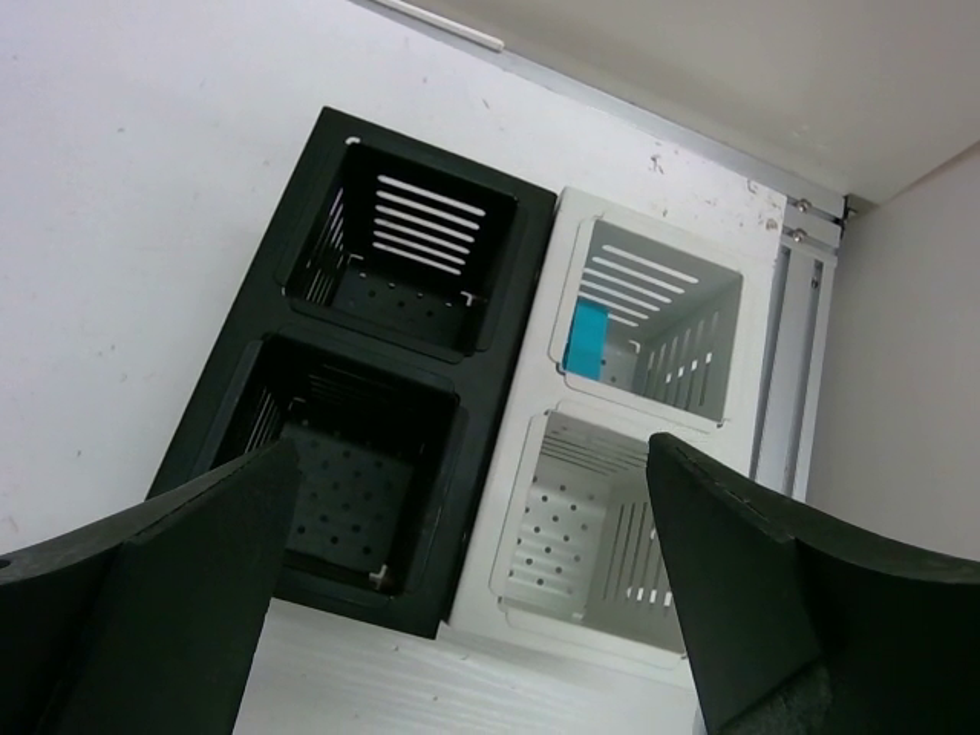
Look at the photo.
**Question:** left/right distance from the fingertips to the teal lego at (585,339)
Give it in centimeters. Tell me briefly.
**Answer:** Close to 5.7 cm right.

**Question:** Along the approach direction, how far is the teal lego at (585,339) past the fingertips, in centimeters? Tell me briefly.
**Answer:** 14.6 cm in the pointing direction.

